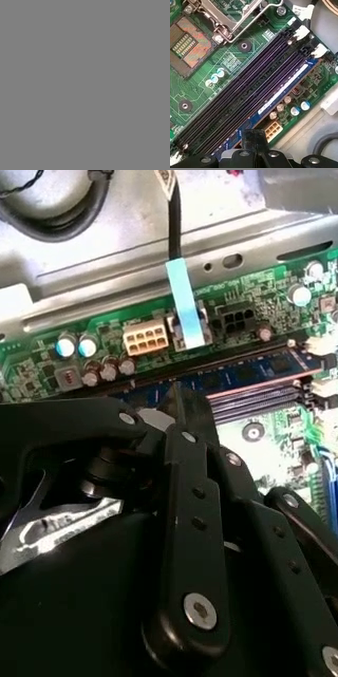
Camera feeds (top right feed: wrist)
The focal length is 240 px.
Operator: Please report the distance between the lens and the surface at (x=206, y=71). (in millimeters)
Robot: 207
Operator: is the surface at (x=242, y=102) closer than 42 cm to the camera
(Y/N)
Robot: Y
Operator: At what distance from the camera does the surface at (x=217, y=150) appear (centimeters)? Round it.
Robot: 21
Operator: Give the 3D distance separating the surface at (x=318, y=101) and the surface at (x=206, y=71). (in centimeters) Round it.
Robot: 11
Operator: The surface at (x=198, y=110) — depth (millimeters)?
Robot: 212
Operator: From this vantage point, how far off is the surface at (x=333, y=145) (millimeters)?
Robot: 241
